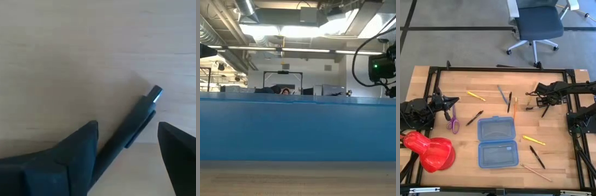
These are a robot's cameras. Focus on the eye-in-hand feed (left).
Q: What's the vertical misalignment between the gripper heading and the black pen @ [138, 122], seen in the wrist cam (cm)?
A: Moving 1.0 centimeters up aligns it.
